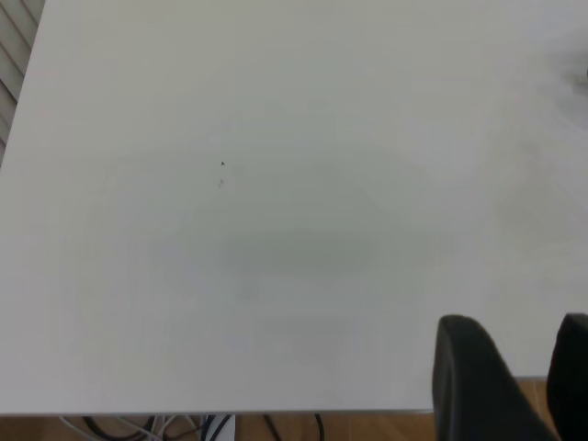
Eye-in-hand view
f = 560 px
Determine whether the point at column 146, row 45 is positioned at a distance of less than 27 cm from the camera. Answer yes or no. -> no
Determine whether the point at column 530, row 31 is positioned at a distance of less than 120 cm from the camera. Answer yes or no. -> yes
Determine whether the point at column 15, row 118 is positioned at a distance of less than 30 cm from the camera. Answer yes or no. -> no
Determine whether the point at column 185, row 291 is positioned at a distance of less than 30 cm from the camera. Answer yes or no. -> no
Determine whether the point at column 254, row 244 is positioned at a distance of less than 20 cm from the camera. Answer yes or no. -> no
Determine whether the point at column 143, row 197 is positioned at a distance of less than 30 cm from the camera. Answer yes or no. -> no
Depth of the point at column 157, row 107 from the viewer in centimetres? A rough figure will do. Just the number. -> 58
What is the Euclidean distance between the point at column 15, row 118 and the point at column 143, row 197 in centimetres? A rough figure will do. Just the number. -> 17
